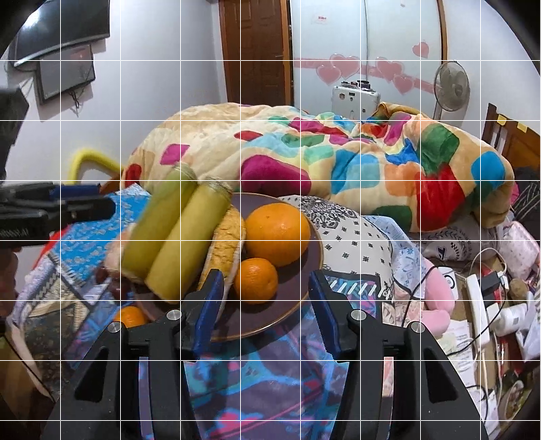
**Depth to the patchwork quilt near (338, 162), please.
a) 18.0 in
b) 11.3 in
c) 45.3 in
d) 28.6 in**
a) 18.0 in

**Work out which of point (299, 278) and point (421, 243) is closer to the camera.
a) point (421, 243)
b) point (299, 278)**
b) point (299, 278)

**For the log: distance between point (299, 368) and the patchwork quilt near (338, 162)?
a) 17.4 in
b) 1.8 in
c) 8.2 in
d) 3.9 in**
a) 17.4 in

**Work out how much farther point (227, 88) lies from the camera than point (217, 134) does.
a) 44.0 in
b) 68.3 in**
b) 68.3 in

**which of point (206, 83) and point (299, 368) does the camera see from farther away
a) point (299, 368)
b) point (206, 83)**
b) point (206, 83)

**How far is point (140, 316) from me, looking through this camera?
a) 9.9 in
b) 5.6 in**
b) 5.6 in

